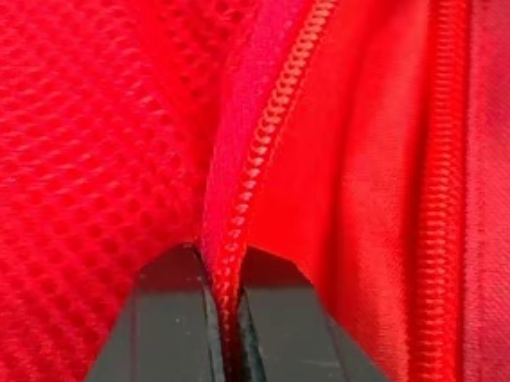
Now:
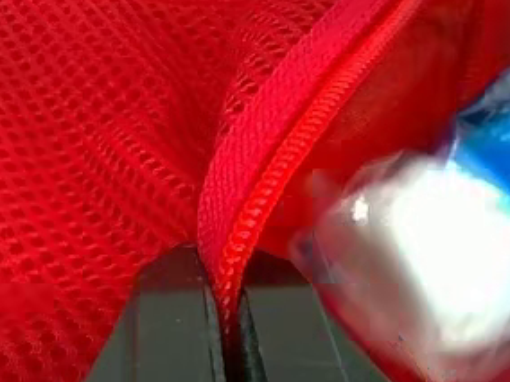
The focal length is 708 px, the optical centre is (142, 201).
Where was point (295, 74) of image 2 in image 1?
moved
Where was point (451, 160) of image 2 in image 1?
moved
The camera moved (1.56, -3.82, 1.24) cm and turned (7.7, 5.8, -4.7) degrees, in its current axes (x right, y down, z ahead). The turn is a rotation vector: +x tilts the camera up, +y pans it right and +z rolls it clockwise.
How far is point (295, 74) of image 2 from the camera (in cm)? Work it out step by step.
Same point in image 1: it moved, so can't triangulate
Estimated depth: about 10.1 cm
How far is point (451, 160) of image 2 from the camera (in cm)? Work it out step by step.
Same point in image 1: it moved, so can't triangulate
Estimated depth: about 9.9 cm
